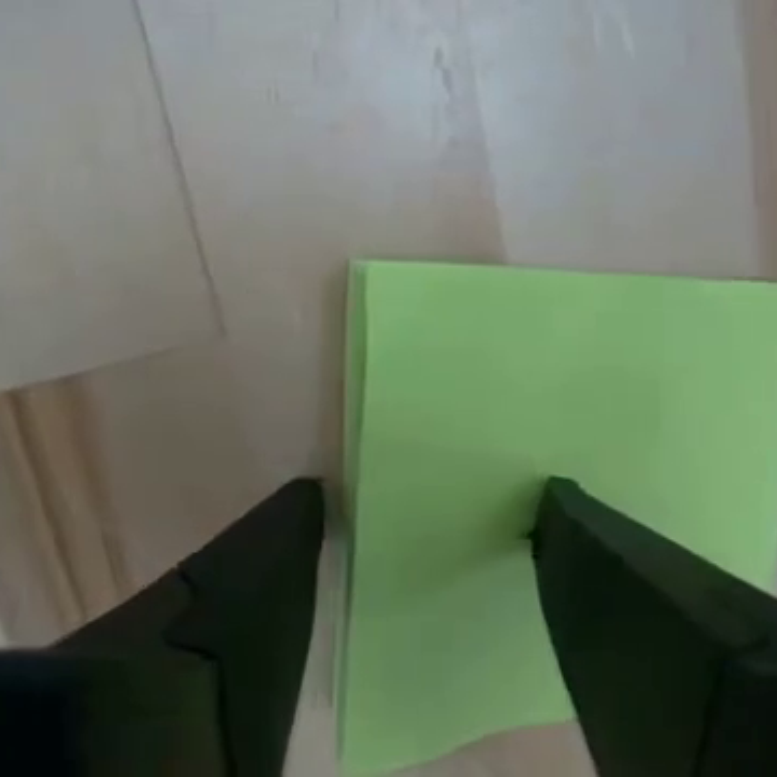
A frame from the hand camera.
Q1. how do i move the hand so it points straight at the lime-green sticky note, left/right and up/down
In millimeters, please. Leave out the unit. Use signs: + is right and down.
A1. 27, -21

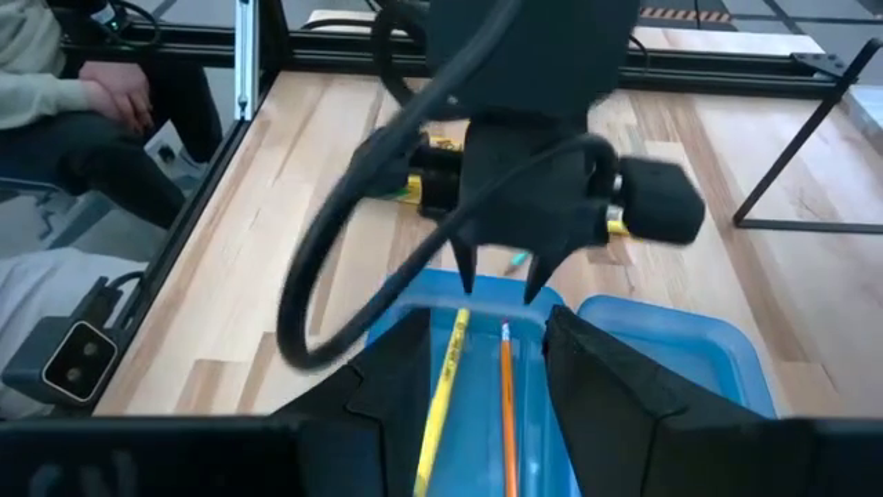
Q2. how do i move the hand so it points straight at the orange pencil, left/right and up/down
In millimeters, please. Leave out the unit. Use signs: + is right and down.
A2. 32, 171

